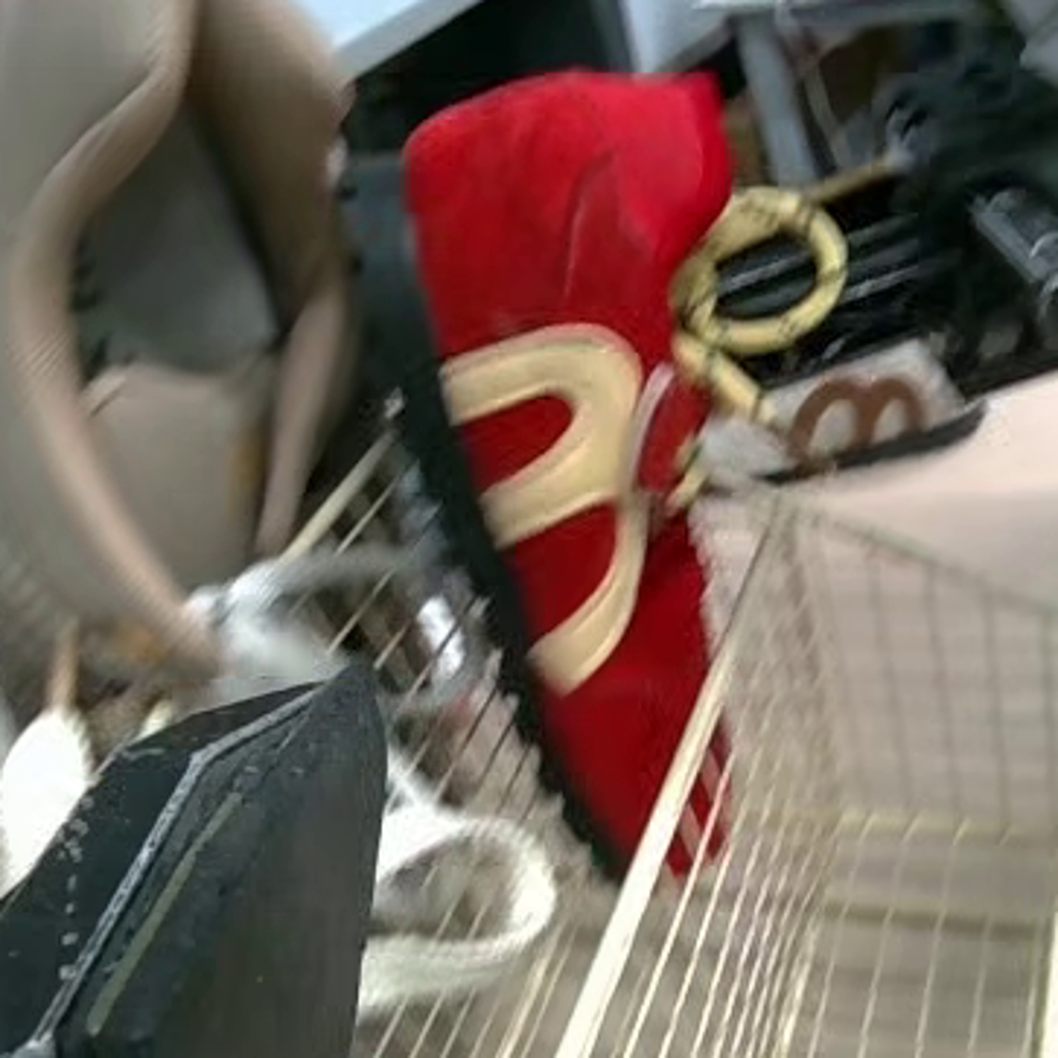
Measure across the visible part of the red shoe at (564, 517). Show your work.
Real size ≈ 12.6 cm
Opposite edges: (561, 787), (569, 73)
Size in pixels = √((569 − 561)² + (787 − 73)²) = 714 px
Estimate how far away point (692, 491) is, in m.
0.21
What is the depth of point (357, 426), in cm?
21.4
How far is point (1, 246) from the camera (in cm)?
15.5
